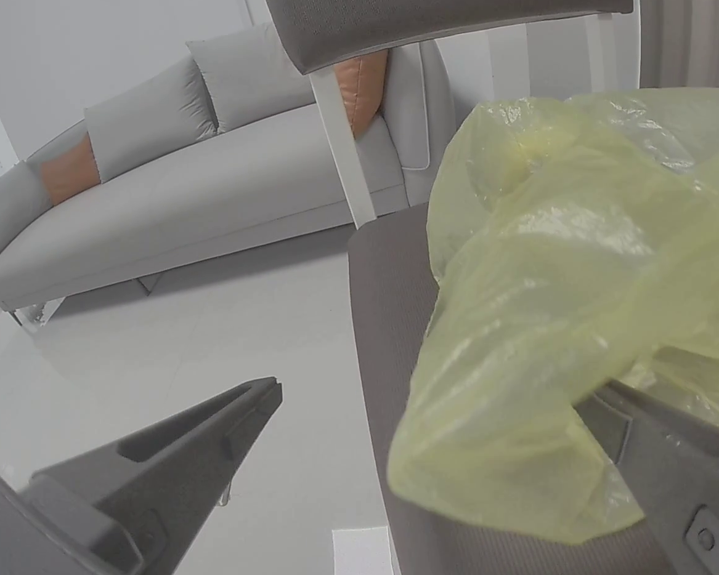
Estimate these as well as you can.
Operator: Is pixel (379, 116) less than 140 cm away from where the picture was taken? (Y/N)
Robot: Y
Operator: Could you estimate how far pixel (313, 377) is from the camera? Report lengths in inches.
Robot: 29.9
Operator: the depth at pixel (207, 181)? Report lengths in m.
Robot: 0.862
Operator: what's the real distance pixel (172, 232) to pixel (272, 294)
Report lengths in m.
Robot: 0.375
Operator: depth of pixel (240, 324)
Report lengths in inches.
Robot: 37.9
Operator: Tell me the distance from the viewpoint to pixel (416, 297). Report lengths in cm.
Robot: 23.9
